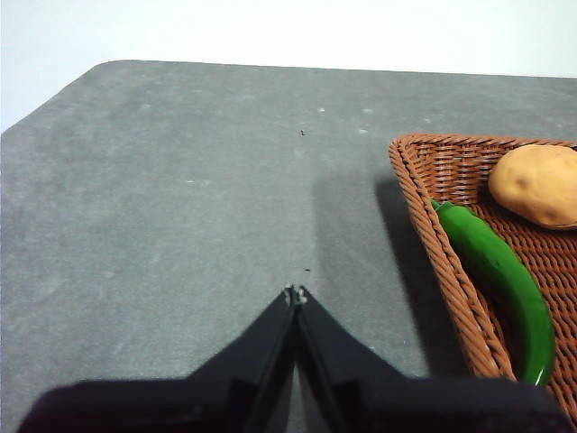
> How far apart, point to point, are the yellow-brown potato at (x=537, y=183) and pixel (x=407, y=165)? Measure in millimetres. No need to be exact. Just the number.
96
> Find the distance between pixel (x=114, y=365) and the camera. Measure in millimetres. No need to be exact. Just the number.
235
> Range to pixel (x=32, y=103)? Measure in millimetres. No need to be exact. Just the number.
739
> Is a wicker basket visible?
Yes.
